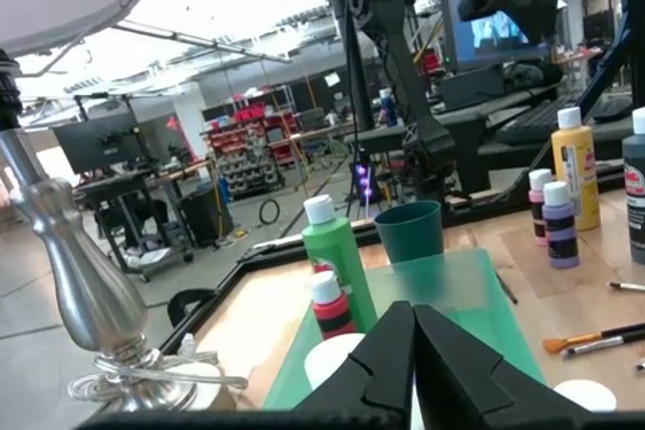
A person stands in front of the camera, facing it. Which of their hands, right or left, is farther from the magenta paint bottle at pixel (560,212)?
(a) right (b) left
Answer: (a)
Using screen coordinates where y increases downward, is the dy needed to move a cursor from the red bottle at pixel (331,308) to the magenta paint bottle at pixel (560,212) positive or negative?
(a) positive (b) negative
Answer: (b)
Which side of the magenta paint bottle at pixel (560,212) is the midpoint between the magenta paint bottle at pixel (560,212) and the red bottle at pixel (331,308), left or right?
(a) right (b) left
Answer: (b)
